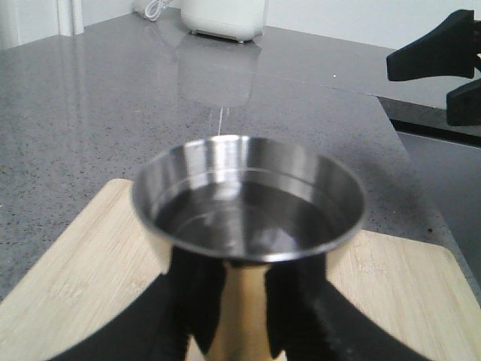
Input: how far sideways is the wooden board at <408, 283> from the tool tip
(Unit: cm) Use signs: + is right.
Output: 11.6
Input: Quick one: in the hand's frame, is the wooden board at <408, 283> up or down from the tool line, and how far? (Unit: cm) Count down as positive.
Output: 9.3
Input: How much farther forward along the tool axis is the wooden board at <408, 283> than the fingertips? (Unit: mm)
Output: 111
